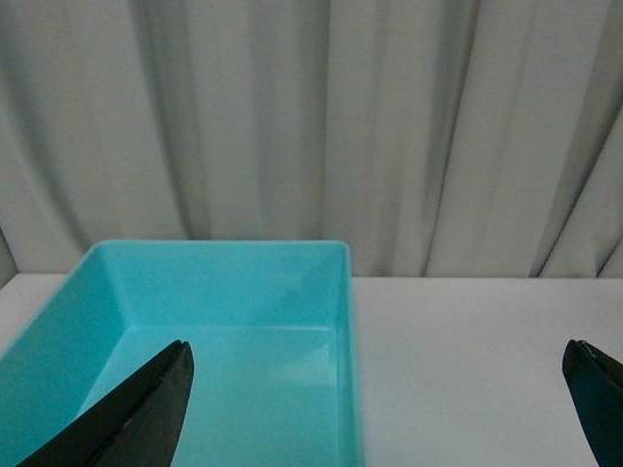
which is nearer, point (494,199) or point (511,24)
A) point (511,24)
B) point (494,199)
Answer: A
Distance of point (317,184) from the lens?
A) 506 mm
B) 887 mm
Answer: A
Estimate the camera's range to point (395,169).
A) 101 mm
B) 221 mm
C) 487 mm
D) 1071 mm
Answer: C
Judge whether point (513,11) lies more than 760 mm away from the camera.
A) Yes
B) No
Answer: B
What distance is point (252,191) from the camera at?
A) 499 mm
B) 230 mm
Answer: A
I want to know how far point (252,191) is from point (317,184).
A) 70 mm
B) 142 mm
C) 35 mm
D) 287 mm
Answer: A
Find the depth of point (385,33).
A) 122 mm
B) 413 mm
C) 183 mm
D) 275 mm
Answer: B
